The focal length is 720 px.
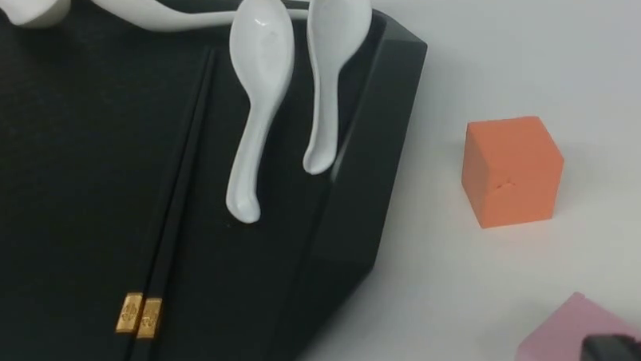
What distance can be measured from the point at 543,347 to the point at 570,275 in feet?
0.237

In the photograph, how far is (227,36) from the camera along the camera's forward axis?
0.454m

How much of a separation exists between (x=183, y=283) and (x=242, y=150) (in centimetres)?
7.4

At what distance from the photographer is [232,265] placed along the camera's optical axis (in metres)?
0.320

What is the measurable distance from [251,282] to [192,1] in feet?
0.767

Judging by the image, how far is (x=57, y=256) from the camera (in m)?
0.328

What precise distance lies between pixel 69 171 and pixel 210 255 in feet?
0.316

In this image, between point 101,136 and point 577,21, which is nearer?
point 101,136

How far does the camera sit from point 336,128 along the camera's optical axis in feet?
1.189

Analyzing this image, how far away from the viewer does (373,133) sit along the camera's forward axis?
1.135 ft

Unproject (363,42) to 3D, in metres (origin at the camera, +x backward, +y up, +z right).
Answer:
(-0.422, 0.080, 0.025)

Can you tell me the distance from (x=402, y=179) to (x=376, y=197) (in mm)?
51

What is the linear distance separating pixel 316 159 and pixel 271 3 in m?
0.103

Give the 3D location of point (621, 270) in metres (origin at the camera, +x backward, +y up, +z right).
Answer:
(-0.311, -0.040, 0.133)

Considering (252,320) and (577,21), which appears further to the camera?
(577,21)

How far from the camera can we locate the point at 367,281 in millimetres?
315

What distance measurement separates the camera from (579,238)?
32.6 centimetres

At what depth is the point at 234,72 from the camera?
426mm

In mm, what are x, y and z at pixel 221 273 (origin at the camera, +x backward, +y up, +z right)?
(-317, -41, -43)

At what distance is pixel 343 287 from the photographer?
28.6 centimetres

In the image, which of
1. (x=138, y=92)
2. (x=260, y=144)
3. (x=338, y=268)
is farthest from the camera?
(x=138, y=92)

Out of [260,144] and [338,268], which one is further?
[260,144]

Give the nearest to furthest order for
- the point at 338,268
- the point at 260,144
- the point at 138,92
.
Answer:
the point at 338,268 < the point at 260,144 < the point at 138,92
